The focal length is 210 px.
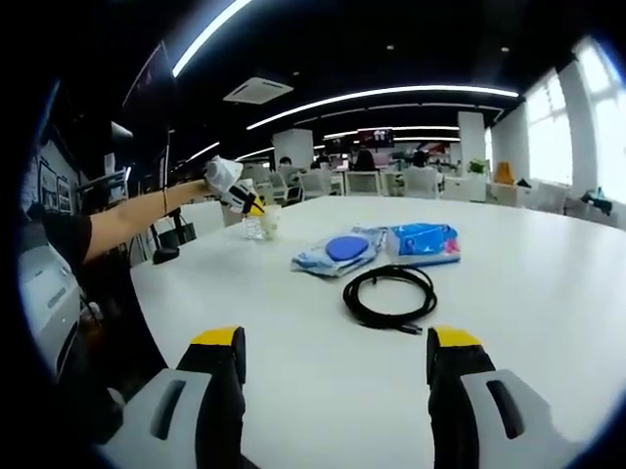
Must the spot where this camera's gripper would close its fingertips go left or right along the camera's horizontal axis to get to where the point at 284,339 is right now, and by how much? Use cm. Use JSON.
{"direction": "left", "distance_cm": 6.6}

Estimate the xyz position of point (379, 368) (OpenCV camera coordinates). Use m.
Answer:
(0.049, 0.129, 0.171)

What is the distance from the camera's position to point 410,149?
468.6 cm

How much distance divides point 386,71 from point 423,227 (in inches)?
155.95

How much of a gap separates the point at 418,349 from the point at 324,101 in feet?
14.76

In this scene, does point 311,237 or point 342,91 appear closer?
point 311,237

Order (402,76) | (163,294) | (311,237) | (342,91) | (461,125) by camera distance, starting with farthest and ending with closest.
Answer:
1. (461,125)
2. (342,91)
3. (402,76)
4. (311,237)
5. (163,294)

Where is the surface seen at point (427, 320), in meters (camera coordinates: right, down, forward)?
(0.122, 0.103, 0.222)

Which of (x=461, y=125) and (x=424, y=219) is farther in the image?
(x=461, y=125)

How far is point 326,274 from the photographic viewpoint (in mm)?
343

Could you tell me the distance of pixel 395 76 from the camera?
287.4cm

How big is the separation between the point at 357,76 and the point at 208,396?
14.190ft

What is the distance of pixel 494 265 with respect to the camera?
0.31 meters

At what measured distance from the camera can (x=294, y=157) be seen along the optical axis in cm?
488.4

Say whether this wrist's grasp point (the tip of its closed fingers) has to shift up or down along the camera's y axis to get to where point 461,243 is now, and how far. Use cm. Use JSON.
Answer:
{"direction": "up", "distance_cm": 4.2}

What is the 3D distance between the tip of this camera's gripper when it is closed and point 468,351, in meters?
0.08

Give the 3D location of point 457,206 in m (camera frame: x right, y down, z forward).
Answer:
(0.572, -0.142, 0.797)

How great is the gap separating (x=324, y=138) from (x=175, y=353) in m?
5.43

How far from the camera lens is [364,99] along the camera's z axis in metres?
3.87

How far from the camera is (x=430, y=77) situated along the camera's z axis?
2.62 m

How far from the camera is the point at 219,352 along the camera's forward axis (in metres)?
0.07

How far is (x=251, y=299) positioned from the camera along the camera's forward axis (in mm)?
306

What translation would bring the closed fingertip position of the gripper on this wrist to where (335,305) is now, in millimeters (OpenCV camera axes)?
(-4, 39, 152)

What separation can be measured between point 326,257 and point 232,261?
9.29 inches

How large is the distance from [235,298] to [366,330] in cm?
21.8

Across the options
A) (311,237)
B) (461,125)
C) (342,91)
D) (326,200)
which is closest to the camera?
(311,237)

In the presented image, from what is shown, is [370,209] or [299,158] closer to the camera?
[370,209]
